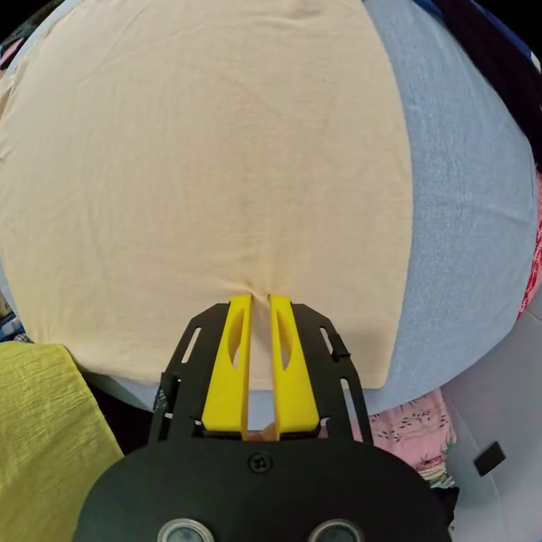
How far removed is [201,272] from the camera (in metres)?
0.217

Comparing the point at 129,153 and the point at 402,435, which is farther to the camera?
the point at 402,435

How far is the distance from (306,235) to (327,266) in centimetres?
4.0

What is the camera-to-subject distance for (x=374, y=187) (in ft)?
0.612

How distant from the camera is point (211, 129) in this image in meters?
0.173

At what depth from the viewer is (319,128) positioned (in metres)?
0.172

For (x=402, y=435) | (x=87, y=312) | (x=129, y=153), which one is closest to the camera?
(x=129, y=153)

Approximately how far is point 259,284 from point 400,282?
6.50 inches

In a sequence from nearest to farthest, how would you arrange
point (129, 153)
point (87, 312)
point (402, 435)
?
1. point (129, 153)
2. point (87, 312)
3. point (402, 435)

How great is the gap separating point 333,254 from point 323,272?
22mm

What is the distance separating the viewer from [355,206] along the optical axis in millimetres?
193

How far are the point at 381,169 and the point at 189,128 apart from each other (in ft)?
0.633

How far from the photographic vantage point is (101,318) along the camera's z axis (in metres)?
0.239

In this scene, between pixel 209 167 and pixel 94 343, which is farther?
pixel 94 343

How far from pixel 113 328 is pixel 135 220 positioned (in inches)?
6.68

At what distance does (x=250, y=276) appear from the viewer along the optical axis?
0.218 meters

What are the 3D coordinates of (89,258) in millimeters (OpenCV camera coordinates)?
(-242, -28, 212)

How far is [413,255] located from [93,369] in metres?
0.558

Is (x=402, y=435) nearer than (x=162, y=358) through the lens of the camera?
No

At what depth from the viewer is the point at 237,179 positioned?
18.9cm

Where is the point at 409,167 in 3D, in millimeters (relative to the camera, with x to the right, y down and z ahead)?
(145, -115, 177)

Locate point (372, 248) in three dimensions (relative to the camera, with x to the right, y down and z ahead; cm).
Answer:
(10.8, -2.6, 20.6)

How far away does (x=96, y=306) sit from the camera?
233 mm
